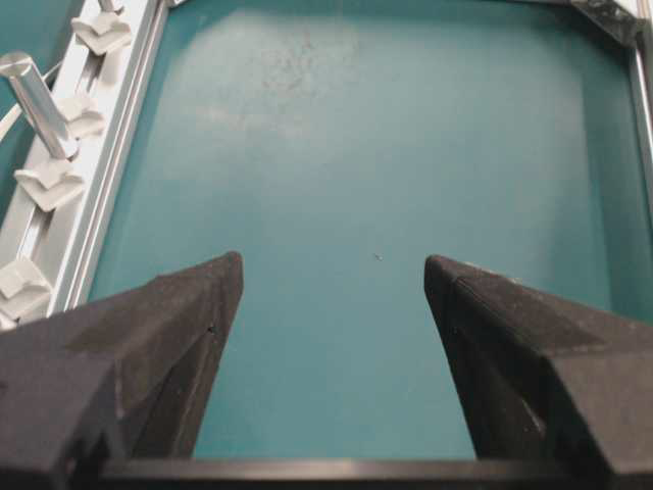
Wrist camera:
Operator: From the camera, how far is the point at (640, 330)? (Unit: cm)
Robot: About 10.3 centimeters.
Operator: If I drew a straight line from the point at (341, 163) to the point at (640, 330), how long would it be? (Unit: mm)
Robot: About 210 millimeters.
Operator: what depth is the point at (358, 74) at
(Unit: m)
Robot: About 0.326 meters.
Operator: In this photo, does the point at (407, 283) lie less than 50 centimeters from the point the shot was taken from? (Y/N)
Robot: Y.
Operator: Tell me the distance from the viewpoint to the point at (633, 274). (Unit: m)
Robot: About 0.280 meters.
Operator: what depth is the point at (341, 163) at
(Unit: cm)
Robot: About 30.3 centimeters.
